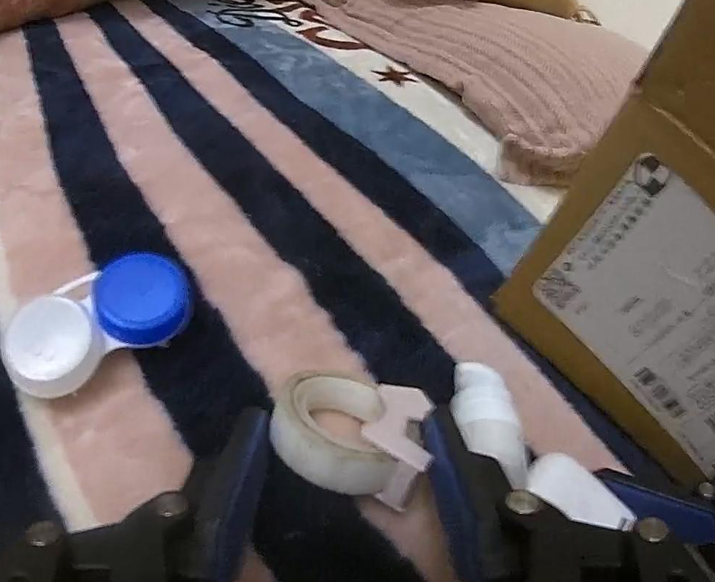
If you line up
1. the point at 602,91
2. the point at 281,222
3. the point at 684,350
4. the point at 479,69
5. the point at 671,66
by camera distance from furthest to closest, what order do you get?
the point at 479,69, the point at 602,91, the point at 281,222, the point at 684,350, the point at 671,66

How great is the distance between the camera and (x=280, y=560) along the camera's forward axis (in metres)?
0.097

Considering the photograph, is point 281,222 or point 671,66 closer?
point 671,66

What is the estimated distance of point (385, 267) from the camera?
182 mm

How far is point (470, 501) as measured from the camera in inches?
3.16

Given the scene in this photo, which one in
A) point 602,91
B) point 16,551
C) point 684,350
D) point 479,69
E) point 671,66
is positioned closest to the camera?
point 16,551

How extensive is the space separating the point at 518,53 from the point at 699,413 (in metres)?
0.280

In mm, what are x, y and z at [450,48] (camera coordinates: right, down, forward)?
(77, -198, 324)

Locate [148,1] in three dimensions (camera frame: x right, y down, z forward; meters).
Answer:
(-0.214, -0.302, 0.357)

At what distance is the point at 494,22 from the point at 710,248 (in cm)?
30.0

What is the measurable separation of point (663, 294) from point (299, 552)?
13.9 centimetres

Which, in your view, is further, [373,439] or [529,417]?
[529,417]

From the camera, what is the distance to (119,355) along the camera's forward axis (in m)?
0.120

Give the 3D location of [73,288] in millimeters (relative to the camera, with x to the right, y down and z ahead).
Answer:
(-94, -1, 128)

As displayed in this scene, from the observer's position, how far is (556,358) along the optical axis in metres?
0.172

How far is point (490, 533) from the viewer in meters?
0.073

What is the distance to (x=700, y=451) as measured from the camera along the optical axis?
0.137m

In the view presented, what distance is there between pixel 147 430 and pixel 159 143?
146 mm

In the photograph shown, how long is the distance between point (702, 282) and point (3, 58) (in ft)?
1.427

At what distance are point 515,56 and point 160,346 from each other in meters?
0.314

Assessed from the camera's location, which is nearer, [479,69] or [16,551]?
[16,551]

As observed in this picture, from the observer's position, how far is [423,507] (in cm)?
11.8

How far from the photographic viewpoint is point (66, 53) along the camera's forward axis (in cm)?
24.6
